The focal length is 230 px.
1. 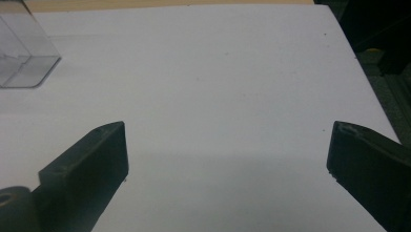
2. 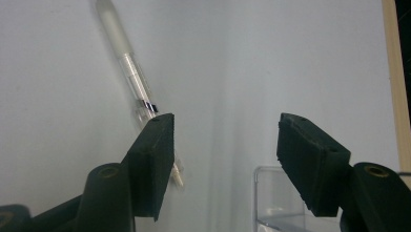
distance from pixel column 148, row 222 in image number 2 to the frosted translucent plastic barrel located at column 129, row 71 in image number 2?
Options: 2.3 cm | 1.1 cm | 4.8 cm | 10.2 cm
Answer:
10.2 cm
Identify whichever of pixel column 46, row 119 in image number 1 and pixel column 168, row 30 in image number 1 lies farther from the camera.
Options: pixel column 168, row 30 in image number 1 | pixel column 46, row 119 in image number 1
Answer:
pixel column 168, row 30 in image number 1
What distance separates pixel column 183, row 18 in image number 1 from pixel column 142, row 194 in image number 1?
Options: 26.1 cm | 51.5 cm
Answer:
26.1 cm
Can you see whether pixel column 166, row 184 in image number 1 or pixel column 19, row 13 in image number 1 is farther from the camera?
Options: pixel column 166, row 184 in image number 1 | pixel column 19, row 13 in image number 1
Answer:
pixel column 19, row 13 in image number 1
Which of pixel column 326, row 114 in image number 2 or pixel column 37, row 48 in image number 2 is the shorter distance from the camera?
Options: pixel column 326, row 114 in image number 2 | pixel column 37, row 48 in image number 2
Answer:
pixel column 37, row 48 in image number 2
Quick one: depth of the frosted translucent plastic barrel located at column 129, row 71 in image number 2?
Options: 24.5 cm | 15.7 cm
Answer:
15.7 cm
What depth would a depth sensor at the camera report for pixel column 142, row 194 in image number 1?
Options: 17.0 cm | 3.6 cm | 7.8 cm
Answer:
17.0 cm
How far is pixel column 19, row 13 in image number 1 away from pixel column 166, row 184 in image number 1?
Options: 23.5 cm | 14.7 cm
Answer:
23.5 cm
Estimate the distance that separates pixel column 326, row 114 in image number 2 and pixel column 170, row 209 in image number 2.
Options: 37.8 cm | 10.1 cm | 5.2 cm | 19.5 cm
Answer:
19.5 cm
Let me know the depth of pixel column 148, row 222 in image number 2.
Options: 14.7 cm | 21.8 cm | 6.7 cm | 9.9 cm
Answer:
14.7 cm
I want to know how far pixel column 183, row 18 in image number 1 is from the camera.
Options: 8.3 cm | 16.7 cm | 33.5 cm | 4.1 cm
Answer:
33.5 cm
